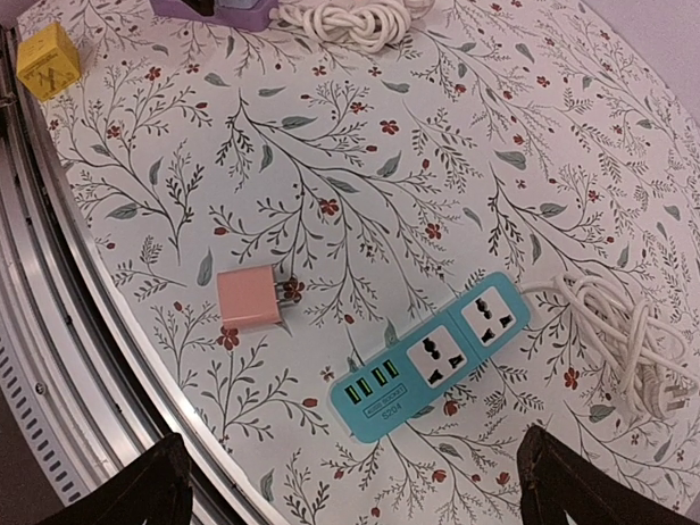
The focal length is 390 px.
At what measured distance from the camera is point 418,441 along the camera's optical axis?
0.275 meters

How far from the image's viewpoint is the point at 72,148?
317 millimetres

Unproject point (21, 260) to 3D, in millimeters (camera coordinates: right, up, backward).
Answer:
(-324, 1, -287)

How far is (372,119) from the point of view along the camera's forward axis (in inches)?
13.32

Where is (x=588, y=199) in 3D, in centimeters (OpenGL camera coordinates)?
(23.8, 6.2, -33.5)

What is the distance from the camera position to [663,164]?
357 millimetres

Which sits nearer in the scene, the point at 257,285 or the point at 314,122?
the point at 257,285

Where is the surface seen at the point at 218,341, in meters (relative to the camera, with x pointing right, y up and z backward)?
(-0.101, -0.061, -0.285)

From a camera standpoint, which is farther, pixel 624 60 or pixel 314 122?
pixel 624 60

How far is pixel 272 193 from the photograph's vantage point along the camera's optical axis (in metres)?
0.316

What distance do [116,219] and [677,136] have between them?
66.5 cm

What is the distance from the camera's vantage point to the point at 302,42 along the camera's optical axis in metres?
0.358

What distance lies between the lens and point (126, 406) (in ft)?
0.872

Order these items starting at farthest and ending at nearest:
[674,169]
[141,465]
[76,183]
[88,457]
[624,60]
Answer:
[624,60], [674,169], [76,183], [88,457], [141,465]

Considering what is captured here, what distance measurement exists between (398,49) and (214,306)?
0.310 m

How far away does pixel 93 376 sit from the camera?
0.270 metres

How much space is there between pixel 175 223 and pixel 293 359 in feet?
0.494

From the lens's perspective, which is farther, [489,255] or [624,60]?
[624,60]

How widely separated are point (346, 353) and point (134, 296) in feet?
0.593

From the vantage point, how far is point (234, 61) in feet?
1.143

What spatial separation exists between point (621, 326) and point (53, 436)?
517 mm

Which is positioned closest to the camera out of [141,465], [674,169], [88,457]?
[141,465]

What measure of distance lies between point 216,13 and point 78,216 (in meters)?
0.253
